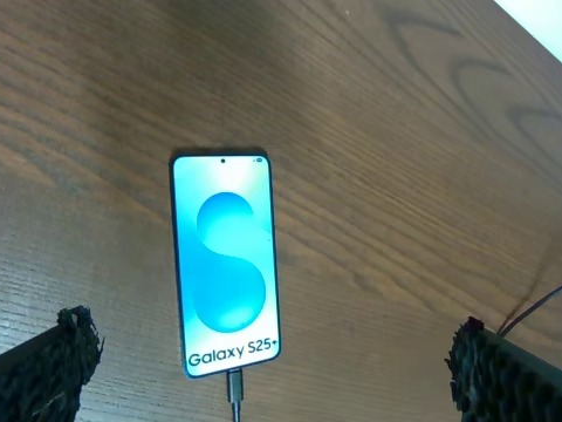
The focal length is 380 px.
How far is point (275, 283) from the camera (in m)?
0.292
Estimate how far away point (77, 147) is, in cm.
24.1
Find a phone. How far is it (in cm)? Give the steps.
Position in the image: (221, 189)
Edge pixels: (219, 152), (231, 368)
Apparent size = sqrt((231 - 219)^2 + (368 - 152)^2) = 216 px
Actual size: about 15.7 cm
Distance = focal length * actual size / apparent size = 380 * 15.7 / 216 = 27.6 cm
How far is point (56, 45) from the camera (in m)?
0.236
